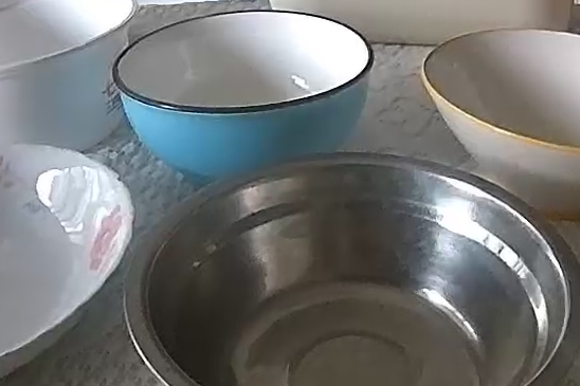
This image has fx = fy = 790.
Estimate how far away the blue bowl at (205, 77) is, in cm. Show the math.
Physical size ≈ 13.5 cm
Edge pixels: (126, 116), (372, 61)
Size in pixels = √((372 − 126)² + (116 − 61)²) = 252 px
Distance = focal length × physical size ÷ size in pixels = 790 × 13.5 ÷ 252 = 42.3 cm
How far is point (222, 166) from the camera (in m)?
0.39
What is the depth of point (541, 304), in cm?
29.3
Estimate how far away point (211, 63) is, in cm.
46.1
